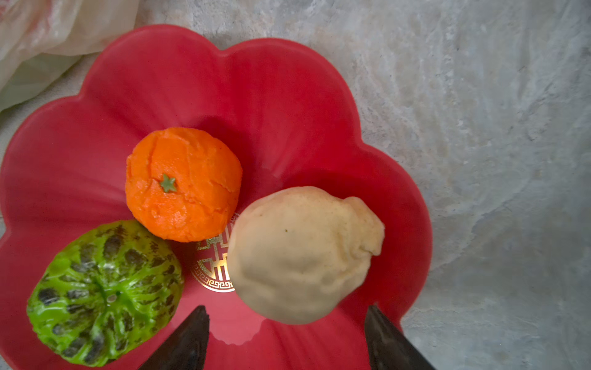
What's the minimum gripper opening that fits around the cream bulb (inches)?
3.0 in
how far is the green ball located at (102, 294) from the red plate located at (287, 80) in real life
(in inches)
5.7 in
